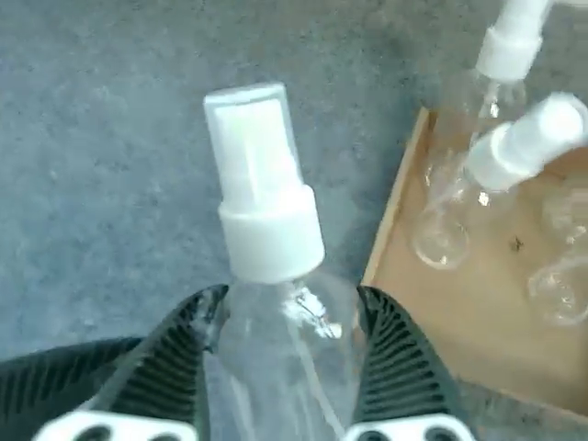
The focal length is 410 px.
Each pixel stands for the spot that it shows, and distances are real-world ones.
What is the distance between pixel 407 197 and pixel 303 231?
0.200 meters

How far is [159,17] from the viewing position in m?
0.388

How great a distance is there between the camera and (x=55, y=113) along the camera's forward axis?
1.190ft

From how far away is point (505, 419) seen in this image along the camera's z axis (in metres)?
0.233

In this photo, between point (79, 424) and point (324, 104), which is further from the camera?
point (324, 104)

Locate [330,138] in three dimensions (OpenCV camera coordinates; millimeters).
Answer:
(19, -63, 315)

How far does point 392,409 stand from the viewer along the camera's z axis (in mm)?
79

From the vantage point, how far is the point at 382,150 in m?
0.305

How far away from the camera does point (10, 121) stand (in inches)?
14.46

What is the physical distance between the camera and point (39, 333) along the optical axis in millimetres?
289

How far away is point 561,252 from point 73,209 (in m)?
0.347

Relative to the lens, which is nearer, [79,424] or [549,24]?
[79,424]

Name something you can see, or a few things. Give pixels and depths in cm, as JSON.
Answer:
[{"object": "spray-topped bottle", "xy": [271, 249], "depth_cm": 9.8}]

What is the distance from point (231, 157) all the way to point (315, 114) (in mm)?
240

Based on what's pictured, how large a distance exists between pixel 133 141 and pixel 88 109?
2.32 inches

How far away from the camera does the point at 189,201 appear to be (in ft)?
1.022

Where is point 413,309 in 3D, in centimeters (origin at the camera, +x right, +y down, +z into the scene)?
(6.8, 5.5, 25.9)

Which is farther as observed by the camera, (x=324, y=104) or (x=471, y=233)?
(x=324, y=104)
